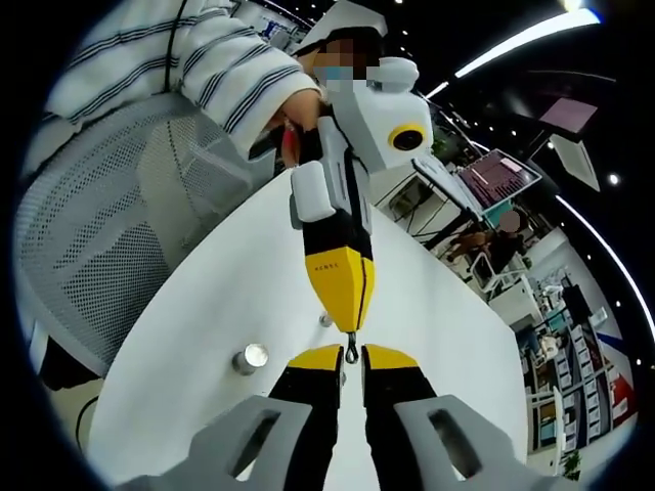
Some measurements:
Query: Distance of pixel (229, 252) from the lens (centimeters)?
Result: 25.1 cm
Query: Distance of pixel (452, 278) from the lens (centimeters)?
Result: 60.0 cm
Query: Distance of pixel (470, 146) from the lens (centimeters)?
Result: 415.9 cm
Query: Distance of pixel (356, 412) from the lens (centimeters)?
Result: 21.3 cm
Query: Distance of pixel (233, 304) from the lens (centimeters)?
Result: 21.8 cm
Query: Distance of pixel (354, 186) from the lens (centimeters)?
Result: 15.4 cm
